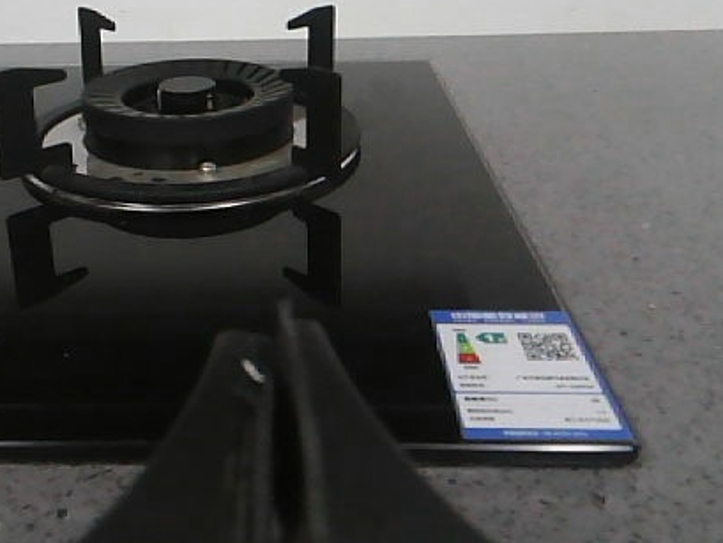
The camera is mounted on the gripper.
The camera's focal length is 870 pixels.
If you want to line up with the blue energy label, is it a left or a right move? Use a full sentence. From the hand's current position, the blue energy label is to the right.
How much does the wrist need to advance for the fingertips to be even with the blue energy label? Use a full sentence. The forward offset of the blue energy label from the gripper's fingertips along the gripper's axis is 130 millimeters.
